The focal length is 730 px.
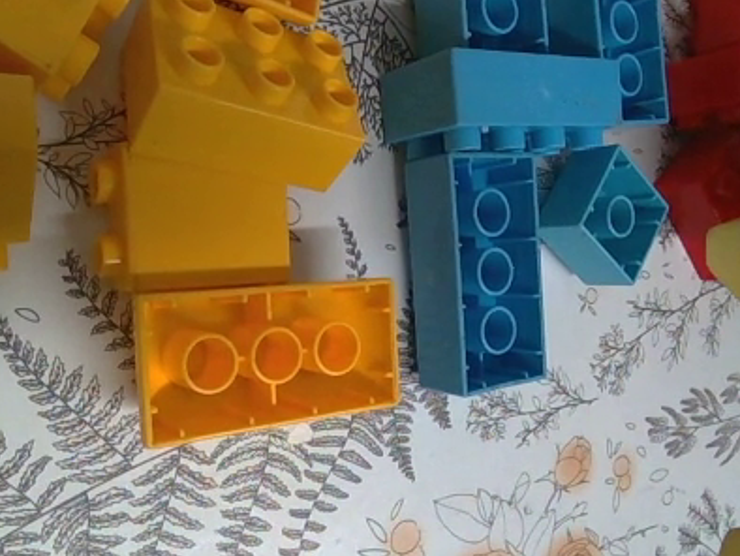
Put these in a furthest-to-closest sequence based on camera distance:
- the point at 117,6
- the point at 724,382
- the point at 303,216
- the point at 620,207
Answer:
1. the point at 724,382
2. the point at 620,207
3. the point at 303,216
4. the point at 117,6

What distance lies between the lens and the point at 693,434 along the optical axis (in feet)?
0.95

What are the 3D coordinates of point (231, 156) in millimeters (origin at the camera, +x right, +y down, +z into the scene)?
(-30, -26, 157)

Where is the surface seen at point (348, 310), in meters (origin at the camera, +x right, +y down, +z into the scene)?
(-0.005, 0.008, 0.178)

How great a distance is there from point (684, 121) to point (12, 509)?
9.87 inches

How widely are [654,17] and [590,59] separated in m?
0.05

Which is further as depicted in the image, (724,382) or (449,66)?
(724,382)

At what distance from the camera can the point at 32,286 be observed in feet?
0.51

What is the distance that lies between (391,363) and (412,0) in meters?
0.10

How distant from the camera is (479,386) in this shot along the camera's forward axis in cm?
19.7

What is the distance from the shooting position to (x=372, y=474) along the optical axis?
0.672ft

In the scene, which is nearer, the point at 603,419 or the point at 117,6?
the point at 117,6

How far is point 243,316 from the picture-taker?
0.16 m

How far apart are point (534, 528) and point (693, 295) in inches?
4.54

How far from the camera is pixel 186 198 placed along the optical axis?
0.16 meters

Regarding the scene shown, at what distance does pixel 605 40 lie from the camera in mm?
230

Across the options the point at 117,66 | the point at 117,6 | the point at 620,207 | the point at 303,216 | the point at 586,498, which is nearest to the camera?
the point at 117,6

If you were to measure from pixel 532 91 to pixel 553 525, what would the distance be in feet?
0.47

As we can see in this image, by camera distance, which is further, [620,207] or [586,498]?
[586,498]

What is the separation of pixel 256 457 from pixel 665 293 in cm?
17.4

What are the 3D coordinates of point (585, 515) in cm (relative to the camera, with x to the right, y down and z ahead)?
(7.5, 8.3, 25.5)

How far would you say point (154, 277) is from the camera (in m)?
0.15

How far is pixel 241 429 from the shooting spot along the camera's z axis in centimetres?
15.7
